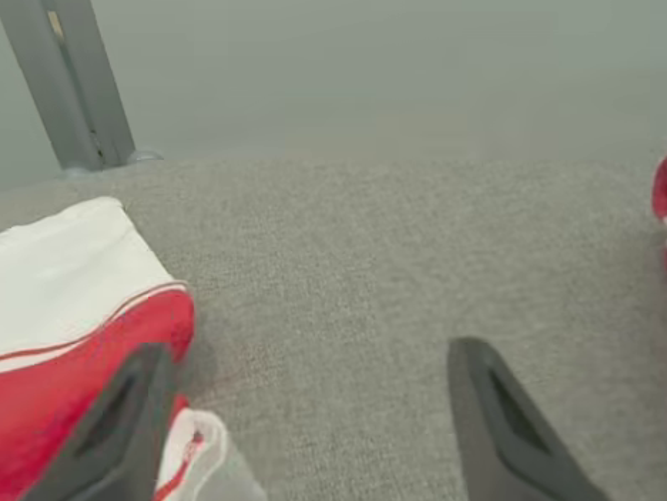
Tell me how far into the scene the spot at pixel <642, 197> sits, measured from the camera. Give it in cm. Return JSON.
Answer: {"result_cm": 28.9}
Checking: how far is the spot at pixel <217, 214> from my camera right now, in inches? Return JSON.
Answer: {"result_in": 12.1}
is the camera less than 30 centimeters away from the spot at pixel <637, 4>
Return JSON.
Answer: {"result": false}
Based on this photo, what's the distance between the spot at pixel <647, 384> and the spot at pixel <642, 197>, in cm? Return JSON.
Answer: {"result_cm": 10.6}
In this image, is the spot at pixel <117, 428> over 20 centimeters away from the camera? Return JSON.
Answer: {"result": false}
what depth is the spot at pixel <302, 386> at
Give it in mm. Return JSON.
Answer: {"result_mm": 215}
